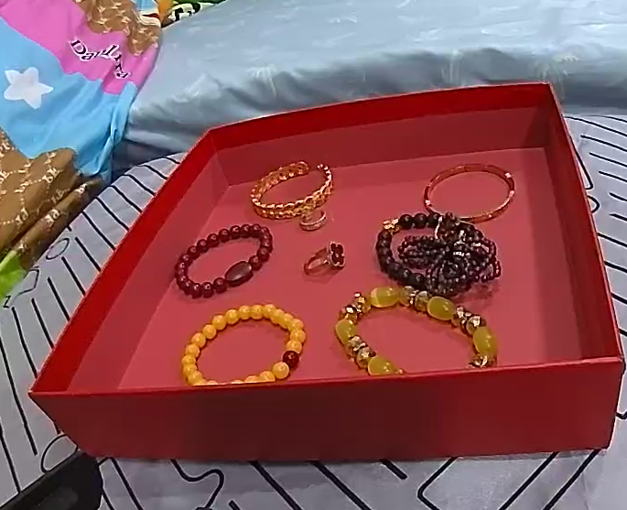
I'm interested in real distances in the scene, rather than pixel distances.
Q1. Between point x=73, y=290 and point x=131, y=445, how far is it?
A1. approx 0.19 meters

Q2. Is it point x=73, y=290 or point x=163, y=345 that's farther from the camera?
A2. Point x=73, y=290 sits farther back.

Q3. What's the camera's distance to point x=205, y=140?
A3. It's 0.40 meters away.

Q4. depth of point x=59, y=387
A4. Looks like 0.25 meters.

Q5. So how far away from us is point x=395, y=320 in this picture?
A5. Somewhere near 0.26 meters.

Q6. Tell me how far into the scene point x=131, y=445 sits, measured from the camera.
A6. The camera is 0.24 meters from point x=131, y=445.

